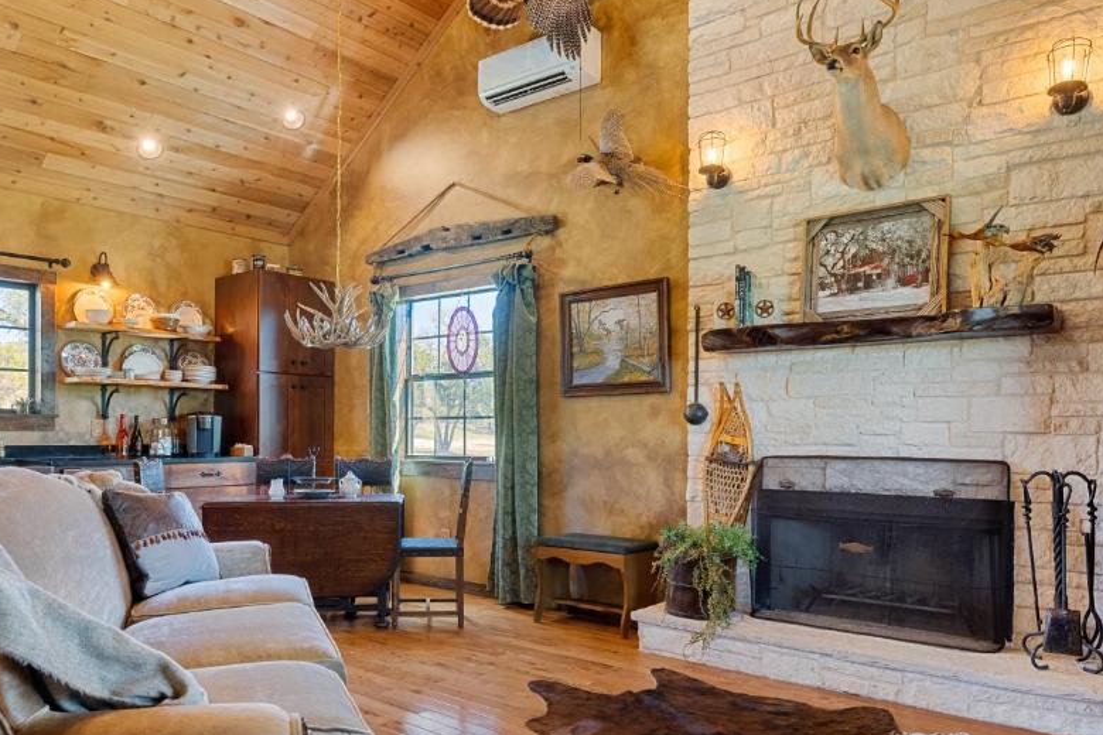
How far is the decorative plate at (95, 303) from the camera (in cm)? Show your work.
Endpoints: (70, 307), (114, 307)
Physical size ≈ 29.6 cm
Size in the image = 114 - 70 = 44 px
Focal length ≈ 810 px
Distance = focal length × physical size / size in the image = 810 × 29.6 / 44 = 544.9 cm
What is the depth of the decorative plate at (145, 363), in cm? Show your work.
Endpoints: (120, 364), (164, 364)
Physical size ≈ 31.8 cm
Size in the image = 164 - 120 = 44 px
Distance = focal length × physical size / size in the image = 810 × 31.8 / 44 = 585.4 cm
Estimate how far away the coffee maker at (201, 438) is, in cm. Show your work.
Endpoints: (203, 412), (203, 457)
Physical size ≈ 32.4 cm
Size in the image = 457 - 412 = 45 px
Distance = focal length × physical size / size in the image = 810 × 32.4 / 45 = 583.2 cm
